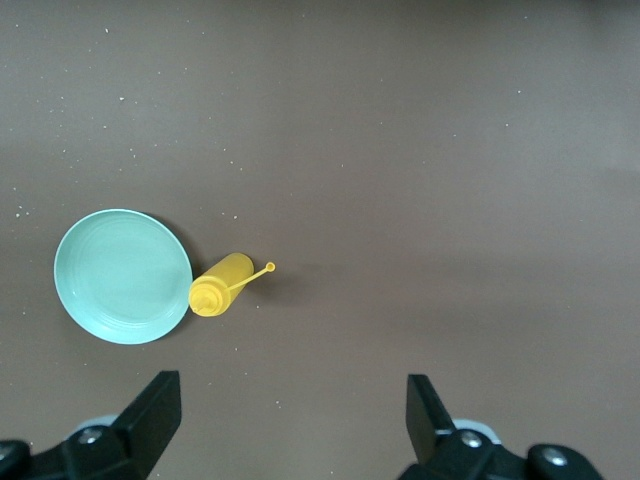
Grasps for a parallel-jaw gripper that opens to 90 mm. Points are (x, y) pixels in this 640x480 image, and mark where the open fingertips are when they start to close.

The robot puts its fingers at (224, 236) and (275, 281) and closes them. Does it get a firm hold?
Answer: No

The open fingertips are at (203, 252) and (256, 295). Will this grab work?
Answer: No

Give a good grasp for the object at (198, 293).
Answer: [[195, 267], [238, 309]]

